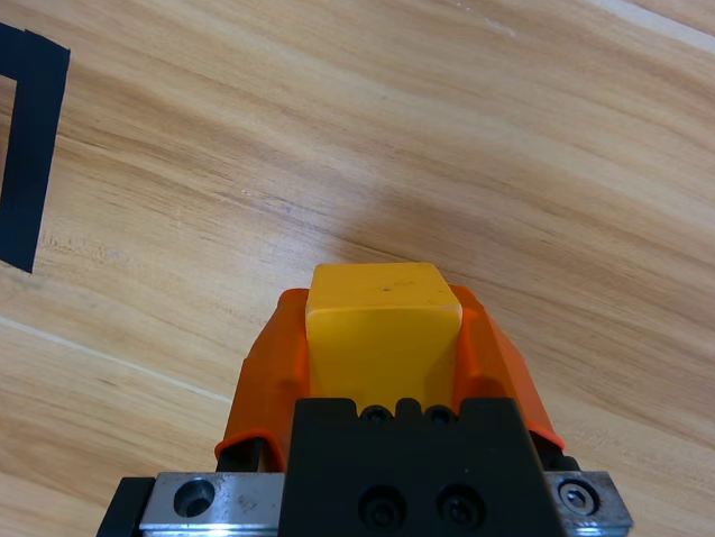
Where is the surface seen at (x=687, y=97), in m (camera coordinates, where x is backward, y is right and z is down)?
(-0.171, 0.129, -0.067)

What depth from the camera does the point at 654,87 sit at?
0.562ft

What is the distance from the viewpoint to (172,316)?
207mm

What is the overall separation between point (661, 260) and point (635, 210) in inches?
1.00

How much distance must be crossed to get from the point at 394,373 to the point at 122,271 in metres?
0.148

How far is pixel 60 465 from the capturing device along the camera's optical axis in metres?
0.232

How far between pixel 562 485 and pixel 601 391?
149mm

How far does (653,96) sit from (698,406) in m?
0.142

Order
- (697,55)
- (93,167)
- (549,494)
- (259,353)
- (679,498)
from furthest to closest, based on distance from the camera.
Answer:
(679,498)
(93,167)
(697,55)
(259,353)
(549,494)

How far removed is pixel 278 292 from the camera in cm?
20.2

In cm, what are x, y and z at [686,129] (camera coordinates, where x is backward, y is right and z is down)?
(-17.4, 13.1, -5.5)

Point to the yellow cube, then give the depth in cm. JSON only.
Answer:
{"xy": [381, 325], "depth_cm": 11.5}

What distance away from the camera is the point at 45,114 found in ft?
0.619

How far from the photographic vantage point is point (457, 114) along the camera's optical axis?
7.03 inches

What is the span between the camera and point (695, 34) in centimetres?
16.6

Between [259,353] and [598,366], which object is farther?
[598,366]

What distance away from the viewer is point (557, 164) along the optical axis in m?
0.181

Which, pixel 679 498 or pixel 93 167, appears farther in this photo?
pixel 679 498
